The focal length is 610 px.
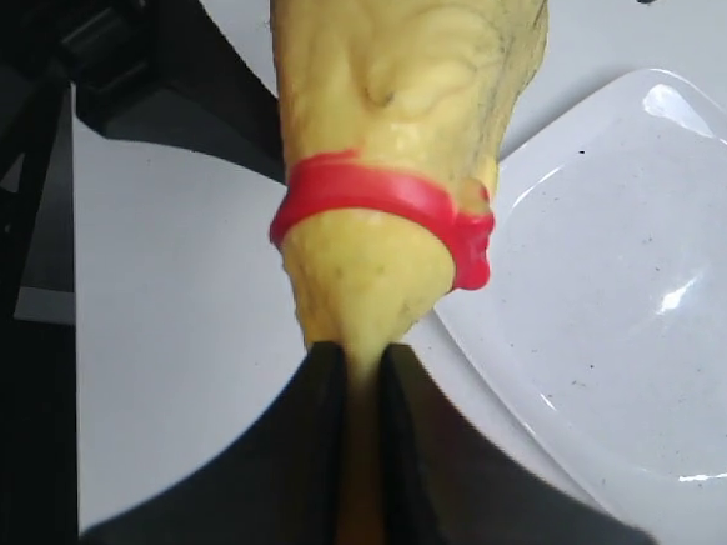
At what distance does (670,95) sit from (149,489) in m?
0.403

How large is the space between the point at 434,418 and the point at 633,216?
34.4 cm

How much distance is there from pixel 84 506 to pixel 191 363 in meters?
0.090

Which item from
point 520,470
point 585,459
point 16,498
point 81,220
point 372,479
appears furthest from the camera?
point 16,498

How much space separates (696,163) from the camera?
40.0 cm

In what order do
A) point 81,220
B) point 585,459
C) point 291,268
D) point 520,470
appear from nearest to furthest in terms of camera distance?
point 520,470 < point 291,268 < point 585,459 < point 81,220

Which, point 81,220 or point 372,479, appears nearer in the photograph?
point 372,479

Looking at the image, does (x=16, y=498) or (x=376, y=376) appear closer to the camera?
(x=376, y=376)

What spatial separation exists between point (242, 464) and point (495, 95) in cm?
8.6

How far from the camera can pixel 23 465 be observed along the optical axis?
0.462 meters

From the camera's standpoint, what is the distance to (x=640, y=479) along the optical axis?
338 millimetres

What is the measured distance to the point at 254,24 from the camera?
0.433 meters

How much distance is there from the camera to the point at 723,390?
0.354 meters

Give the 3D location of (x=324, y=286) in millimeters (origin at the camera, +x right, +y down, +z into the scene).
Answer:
(-7, 3, 117)

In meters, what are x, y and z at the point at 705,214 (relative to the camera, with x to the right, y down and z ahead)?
(0.212, -0.036, 0.389)

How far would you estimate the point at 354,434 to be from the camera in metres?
0.096

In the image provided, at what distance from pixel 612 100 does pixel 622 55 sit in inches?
1.70

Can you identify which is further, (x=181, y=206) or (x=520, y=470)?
(x=181, y=206)

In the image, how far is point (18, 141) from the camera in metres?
0.430

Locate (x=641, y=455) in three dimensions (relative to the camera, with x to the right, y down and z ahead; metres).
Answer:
(0.150, 0.098, 0.342)

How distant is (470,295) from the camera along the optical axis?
0.368m

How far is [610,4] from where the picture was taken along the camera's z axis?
442mm
